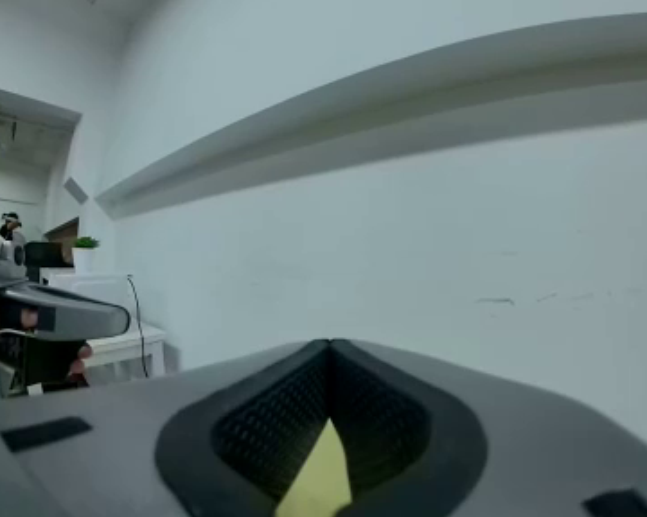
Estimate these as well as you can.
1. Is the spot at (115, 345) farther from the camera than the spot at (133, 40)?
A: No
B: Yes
A
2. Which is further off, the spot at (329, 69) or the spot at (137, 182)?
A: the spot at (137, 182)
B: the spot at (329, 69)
A
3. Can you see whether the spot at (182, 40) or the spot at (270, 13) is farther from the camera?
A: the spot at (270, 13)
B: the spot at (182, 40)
B
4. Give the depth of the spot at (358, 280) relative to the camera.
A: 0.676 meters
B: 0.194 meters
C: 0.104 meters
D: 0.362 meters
A
